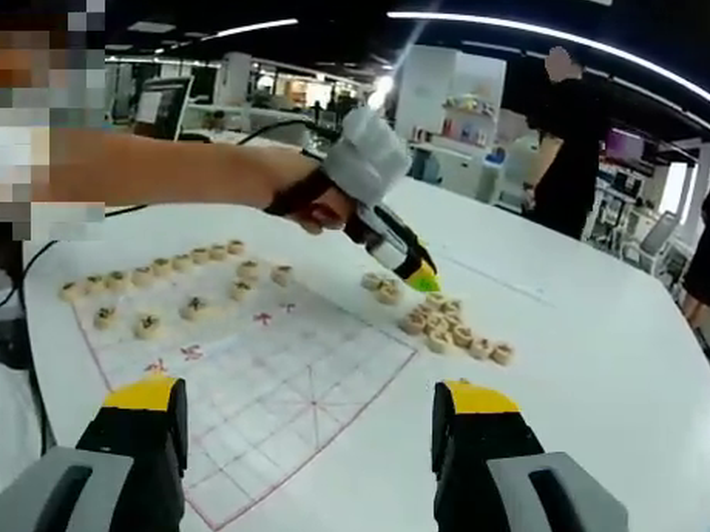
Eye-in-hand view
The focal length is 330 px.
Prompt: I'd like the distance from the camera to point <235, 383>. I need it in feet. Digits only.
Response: 0.8

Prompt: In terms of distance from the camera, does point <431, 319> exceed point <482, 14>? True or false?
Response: false

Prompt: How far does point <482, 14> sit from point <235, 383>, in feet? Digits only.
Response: 14.8

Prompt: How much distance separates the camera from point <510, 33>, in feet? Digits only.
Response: 11.4

